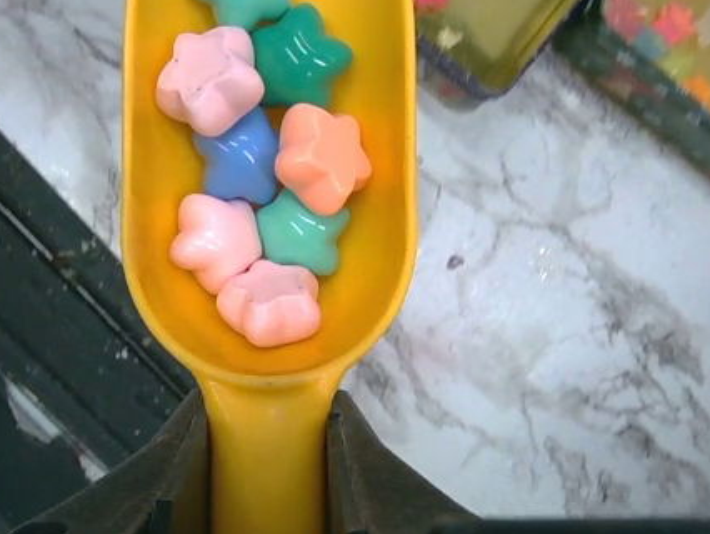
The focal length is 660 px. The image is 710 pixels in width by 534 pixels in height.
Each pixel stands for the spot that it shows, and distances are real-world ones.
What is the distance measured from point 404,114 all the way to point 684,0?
1.036 feet

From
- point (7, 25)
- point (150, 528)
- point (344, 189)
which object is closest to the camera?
point (150, 528)

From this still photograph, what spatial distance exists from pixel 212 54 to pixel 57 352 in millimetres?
274

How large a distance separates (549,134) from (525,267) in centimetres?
7.5

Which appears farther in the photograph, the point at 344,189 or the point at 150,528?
the point at 344,189

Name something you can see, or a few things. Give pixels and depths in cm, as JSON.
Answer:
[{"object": "yellow scoop", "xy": [267, 15], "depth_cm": 14.5}]

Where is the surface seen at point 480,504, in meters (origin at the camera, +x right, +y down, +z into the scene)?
(0.076, 0.144, 0.391)

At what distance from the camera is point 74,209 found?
1.157 ft

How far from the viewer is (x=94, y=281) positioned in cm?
35.8

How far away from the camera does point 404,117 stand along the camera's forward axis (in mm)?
135

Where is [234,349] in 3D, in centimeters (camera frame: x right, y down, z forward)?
(-2.5, 1.7, 13.1)

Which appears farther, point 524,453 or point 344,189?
point 524,453

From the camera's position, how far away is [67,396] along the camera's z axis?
355 millimetres

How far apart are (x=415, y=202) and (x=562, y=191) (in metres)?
0.28

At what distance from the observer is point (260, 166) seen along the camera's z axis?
0.14 m

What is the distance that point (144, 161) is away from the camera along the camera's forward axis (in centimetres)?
13.6

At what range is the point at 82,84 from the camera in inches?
13.67

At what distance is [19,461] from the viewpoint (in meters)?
0.35
